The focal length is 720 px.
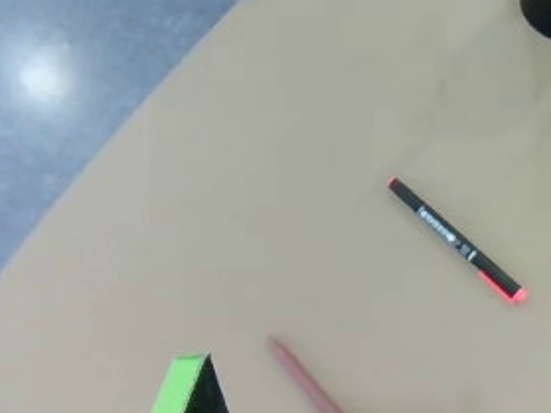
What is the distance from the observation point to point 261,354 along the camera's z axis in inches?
21.02

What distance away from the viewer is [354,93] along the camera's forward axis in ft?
1.910

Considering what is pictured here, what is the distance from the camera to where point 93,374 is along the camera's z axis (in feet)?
1.838

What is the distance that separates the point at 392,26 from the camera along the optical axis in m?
0.594

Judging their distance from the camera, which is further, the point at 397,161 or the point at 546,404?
the point at 397,161

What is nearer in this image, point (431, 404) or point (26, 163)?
point (431, 404)

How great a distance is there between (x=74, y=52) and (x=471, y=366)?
160.7 centimetres

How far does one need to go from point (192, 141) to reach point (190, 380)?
470 millimetres

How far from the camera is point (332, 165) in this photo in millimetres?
568

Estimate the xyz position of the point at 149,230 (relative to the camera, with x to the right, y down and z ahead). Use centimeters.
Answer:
(-10.5, 2.0, 58.7)

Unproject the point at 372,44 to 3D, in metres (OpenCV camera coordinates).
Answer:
(0.080, -0.137, 0.593)

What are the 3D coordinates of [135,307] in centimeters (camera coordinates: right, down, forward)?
(-11.4, 8.1, 56.9)

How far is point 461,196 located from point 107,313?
0.297 metres

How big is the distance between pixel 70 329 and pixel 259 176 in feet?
0.663

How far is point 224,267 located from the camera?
0.562m

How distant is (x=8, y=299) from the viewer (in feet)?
1.967

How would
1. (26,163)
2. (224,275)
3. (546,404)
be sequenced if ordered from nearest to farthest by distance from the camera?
(546,404), (224,275), (26,163)

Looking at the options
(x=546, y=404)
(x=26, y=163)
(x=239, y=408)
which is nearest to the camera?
(x=546, y=404)

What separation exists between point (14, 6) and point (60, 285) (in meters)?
1.623

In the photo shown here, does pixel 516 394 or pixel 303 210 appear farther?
pixel 303 210

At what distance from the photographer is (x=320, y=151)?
0.573m

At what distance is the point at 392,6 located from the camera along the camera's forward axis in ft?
1.969

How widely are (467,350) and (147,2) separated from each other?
1.573 meters
